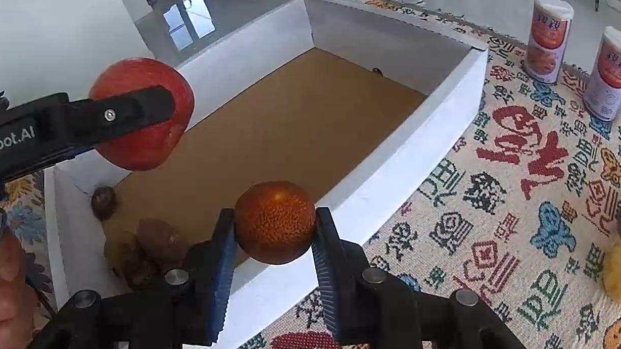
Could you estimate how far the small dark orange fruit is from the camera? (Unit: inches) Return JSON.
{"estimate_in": 4.4}
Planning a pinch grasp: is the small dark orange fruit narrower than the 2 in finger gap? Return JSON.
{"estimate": true}
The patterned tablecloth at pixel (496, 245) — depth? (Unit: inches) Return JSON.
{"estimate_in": 8.7}
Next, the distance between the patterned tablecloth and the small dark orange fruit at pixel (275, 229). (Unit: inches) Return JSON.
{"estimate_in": 9.6}
